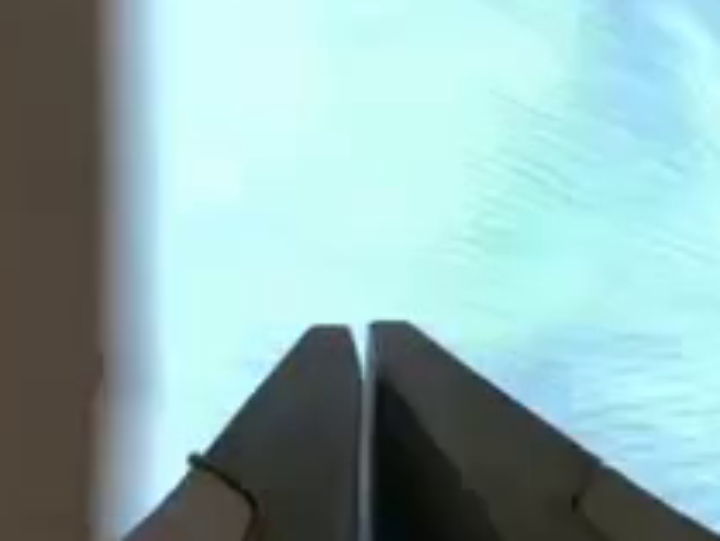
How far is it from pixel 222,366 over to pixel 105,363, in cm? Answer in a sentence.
Pixel 222,366 and pixel 105,363 are 1.9 centimetres apart.
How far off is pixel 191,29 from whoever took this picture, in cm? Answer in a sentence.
The distance between the lens and pixel 191,29 is 18.7 centimetres.
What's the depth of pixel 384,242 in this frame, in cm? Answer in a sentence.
The distance from the camera to pixel 384,242 is 16.7 centimetres.
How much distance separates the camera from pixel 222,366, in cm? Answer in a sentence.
The range from the camera to pixel 222,366 is 16.3 centimetres.
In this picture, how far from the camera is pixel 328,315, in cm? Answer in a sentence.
The distance between the lens and pixel 328,315 is 16.4 centimetres.
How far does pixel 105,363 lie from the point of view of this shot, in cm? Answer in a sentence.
The distance from the camera to pixel 105,363 is 16.8 centimetres.
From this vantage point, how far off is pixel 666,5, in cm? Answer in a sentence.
From the look of it, pixel 666,5 is 17.8 centimetres from the camera.
